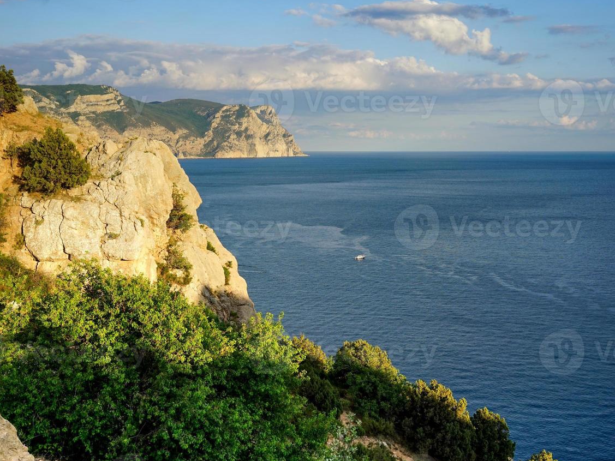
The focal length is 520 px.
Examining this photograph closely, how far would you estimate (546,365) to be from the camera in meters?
61.0

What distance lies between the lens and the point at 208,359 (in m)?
19.7

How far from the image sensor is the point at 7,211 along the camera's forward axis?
117 ft

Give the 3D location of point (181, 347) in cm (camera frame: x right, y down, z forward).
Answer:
(-475, 443, 1947)

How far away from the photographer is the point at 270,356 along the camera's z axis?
22.3 m

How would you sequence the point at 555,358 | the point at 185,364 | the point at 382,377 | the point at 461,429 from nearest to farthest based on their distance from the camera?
the point at 185,364 < the point at 461,429 < the point at 382,377 < the point at 555,358

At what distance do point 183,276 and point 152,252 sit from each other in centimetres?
321

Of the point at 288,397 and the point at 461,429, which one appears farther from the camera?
the point at 461,429

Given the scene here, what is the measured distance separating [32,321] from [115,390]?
5326 mm

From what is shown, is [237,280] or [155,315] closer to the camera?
[155,315]

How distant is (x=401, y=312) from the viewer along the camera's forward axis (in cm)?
7596

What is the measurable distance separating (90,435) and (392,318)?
6107cm

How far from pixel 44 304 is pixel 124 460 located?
7610 millimetres

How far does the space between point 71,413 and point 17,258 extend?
22166 mm

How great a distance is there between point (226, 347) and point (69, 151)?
22881 mm

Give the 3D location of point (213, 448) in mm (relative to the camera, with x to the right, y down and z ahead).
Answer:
(-3091, 7190, 16899)

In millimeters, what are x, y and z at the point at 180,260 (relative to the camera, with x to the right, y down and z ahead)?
(-10723, 2565, 43923)

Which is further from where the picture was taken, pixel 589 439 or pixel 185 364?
pixel 589 439

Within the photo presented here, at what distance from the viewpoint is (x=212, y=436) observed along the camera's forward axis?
55.2 feet

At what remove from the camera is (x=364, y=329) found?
69942 mm

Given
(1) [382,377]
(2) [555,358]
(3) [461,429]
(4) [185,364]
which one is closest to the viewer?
(4) [185,364]

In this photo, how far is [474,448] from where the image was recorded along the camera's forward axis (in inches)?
1508

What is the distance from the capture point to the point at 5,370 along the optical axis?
17.4m
